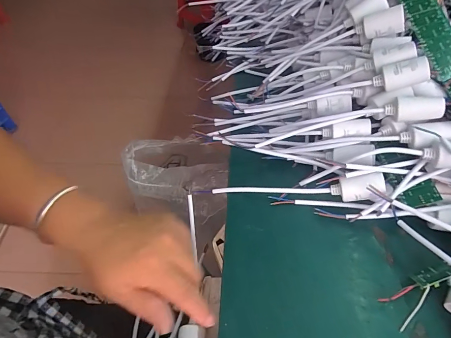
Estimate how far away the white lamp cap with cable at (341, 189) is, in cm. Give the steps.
Edge pixels: (211, 193), (383, 176)
True size ≈ 19.2 cm
Size in the image = √((383 − 211)² + (193 − 176)²) = 173 px
Focal length ≈ 300 px
Depth = focal length × true size / size in the image = 300 × 19.2 / 173 = 33.3 cm
